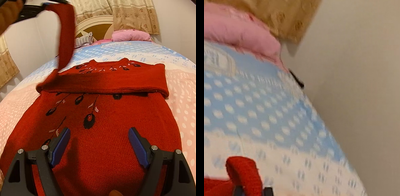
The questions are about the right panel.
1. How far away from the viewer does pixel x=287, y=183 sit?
About 42.5cm
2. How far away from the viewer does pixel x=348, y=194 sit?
About 52.6cm
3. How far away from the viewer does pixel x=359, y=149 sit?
About 156.2cm
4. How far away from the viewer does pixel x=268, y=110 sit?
About 67.3cm
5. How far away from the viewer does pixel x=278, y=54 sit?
About 131.0cm
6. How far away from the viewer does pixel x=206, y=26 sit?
About 102.4cm
